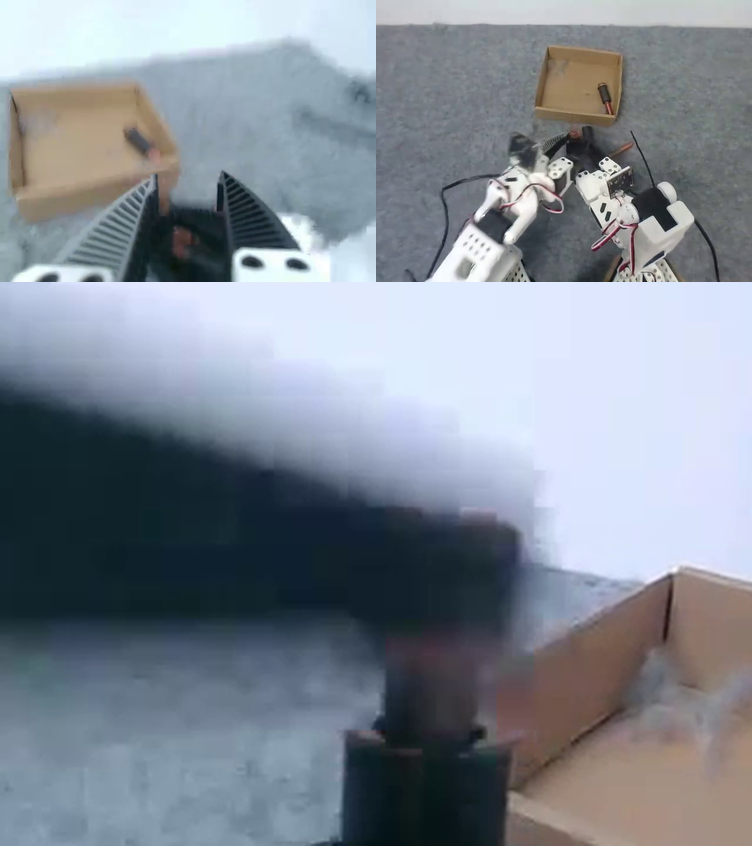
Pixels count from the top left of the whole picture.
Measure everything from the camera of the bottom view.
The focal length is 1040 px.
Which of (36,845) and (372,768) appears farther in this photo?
(36,845)

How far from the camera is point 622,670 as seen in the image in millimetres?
339

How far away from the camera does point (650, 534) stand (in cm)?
46.1

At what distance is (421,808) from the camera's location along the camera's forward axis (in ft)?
0.354

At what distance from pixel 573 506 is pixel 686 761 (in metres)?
0.189

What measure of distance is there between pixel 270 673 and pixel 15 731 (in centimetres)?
8.6

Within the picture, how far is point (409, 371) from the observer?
20.24 inches

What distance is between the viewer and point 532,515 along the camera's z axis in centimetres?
49.4

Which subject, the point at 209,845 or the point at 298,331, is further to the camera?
the point at 298,331

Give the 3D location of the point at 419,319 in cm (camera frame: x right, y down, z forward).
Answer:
(2.1, -11.4, 50.4)

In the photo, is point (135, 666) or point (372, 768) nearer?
point (372, 768)

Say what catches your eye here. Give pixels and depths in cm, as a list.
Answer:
- copper bolt (430,677): 10.9 cm
- black sleeve (412,830): 10.8 cm

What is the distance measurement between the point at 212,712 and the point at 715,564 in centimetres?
22.8

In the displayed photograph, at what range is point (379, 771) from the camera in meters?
0.109

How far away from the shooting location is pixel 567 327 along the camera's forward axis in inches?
18.10

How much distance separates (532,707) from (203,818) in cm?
10.0

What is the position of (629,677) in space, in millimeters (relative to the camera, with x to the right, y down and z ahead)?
(85, 38, 344)

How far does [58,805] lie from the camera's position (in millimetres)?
308
